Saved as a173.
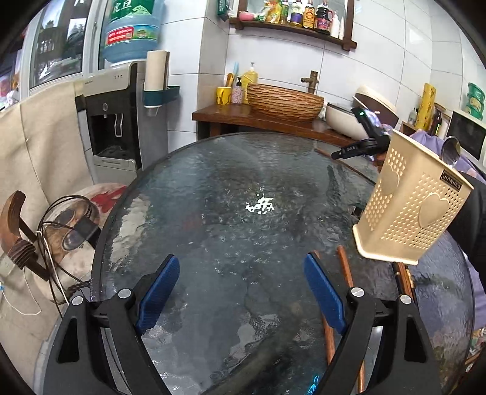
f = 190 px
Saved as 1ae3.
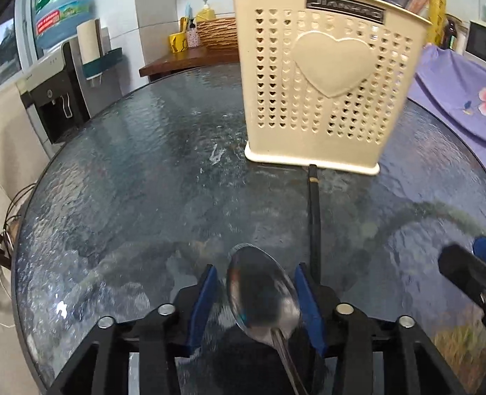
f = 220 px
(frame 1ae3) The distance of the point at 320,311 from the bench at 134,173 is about 8.3 inches.
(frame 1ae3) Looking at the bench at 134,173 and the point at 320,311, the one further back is the bench at 134,173.
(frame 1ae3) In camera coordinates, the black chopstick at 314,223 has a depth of 5.9 inches.
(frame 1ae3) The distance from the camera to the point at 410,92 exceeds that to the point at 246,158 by 11.6 inches.
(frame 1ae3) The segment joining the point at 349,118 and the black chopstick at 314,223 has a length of 3.5 inches.
